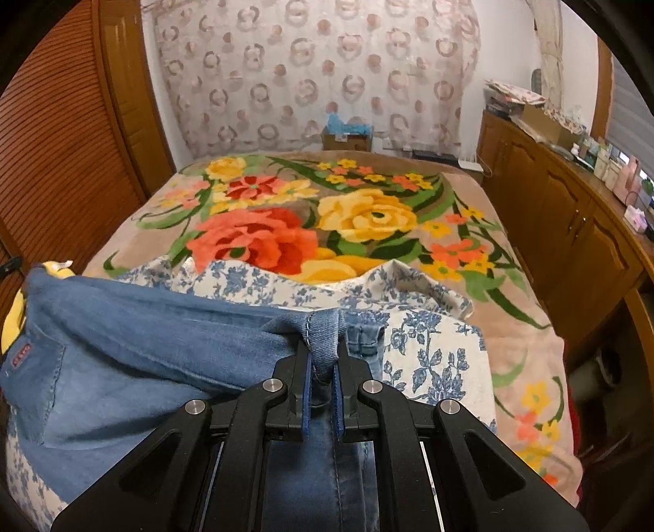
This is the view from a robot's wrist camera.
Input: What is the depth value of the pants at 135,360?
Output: The estimated depth of the pants at 135,360 from the camera is 5.2 in.
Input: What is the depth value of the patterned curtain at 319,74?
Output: The estimated depth of the patterned curtain at 319,74 from the camera is 51.9 in.
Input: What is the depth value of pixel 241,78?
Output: The estimated depth of pixel 241,78 from the camera is 52.7 in.
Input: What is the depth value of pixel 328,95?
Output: The estimated depth of pixel 328,95 from the camera is 56.4 in.
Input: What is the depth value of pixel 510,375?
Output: The estimated depth of pixel 510,375 from the camera is 14.8 in.
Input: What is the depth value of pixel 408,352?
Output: The estimated depth of pixel 408,352 from the camera is 7.1 in.
